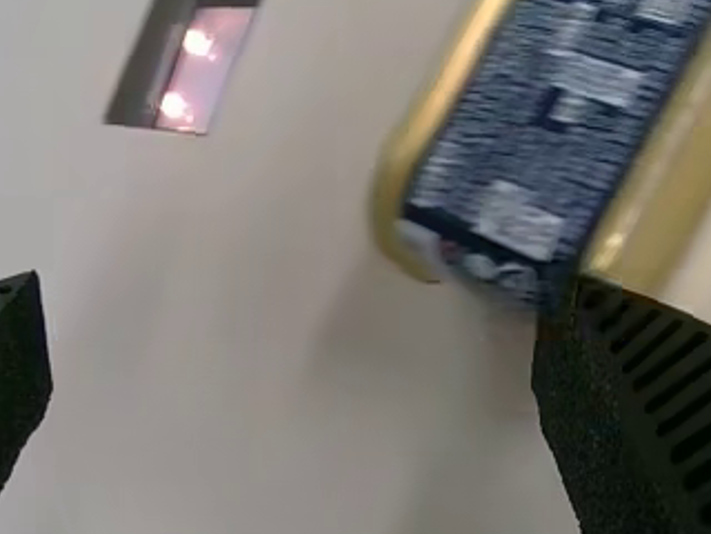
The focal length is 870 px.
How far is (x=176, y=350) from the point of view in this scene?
0.270 metres

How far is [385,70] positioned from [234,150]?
57 millimetres

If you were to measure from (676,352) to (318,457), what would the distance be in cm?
14.5

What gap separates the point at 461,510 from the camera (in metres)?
0.217

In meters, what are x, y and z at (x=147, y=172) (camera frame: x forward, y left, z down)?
(0.302, 0.072, -0.033)

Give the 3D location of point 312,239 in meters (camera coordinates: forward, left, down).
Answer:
(0.264, 0.013, -0.008)

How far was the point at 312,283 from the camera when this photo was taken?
0.258 meters

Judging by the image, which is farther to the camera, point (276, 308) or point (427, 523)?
point (276, 308)

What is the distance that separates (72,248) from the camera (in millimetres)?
304

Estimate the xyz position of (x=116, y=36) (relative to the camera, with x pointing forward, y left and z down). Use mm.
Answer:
(334, 92, -88)

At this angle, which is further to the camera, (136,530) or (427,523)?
(136,530)

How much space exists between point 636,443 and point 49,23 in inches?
12.81

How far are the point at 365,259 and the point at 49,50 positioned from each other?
0.179m

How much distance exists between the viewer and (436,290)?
24.1 centimetres

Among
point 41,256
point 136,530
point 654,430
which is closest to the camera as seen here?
point 654,430

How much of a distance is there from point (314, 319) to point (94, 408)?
81mm

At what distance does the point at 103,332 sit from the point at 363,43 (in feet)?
0.417

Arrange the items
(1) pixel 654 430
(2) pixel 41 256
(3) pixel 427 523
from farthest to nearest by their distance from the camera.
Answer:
(2) pixel 41 256, (3) pixel 427 523, (1) pixel 654 430

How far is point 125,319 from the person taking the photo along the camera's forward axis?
0.283 m

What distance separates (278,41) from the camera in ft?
0.976

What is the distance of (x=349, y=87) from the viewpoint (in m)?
0.277

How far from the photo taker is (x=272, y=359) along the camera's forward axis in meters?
0.255
